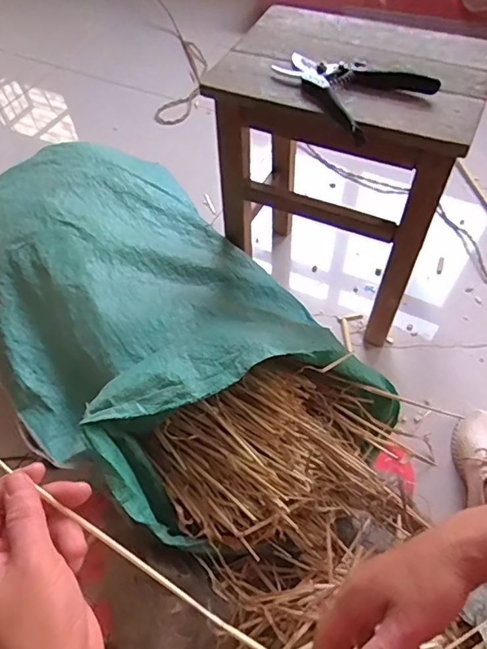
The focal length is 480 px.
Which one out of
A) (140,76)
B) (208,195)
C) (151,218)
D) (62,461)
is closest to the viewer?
(62,461)

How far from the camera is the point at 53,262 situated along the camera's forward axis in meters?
0.76

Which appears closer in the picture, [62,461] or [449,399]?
[62,461]

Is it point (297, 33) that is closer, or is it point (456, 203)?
point (297, 33)

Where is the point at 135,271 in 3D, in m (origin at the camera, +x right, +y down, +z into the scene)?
(-0.172, -0.084, 0.768)

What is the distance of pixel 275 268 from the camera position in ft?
3.84

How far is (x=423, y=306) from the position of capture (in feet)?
3.27

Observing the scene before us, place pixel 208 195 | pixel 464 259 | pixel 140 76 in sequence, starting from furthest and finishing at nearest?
pixel 140 76
pixel 208 195
pixel 464 259

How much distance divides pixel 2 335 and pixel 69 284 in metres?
0.15

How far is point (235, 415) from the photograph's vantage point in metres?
0.62

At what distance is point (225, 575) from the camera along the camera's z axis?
0.59 m

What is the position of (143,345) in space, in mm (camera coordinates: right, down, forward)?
(-138, 29, 663)

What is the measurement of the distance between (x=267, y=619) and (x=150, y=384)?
0.31 meters

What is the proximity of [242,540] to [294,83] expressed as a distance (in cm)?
58.3

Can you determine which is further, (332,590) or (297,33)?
(297,33)

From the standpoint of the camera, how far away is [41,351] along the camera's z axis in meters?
0.76

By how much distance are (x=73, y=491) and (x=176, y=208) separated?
0.65 m

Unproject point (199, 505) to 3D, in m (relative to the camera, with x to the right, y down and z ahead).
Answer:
(-0.057, 0.230, 0.615)

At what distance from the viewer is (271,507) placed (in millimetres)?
594

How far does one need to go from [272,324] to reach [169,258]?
235 millimetres

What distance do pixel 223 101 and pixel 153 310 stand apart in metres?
0.31

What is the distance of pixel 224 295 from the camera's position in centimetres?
77.4

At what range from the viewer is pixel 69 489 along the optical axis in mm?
307
